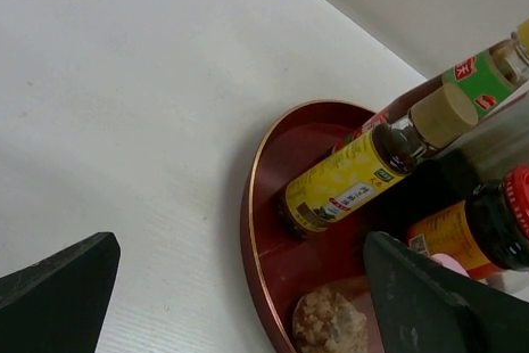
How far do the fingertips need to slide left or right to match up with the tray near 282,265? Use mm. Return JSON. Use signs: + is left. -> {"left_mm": -26}
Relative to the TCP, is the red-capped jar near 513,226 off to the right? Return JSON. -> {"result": true}
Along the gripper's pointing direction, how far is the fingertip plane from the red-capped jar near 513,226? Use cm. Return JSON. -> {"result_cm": 8.0}
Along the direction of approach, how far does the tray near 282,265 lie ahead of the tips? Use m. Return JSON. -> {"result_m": 0.081}
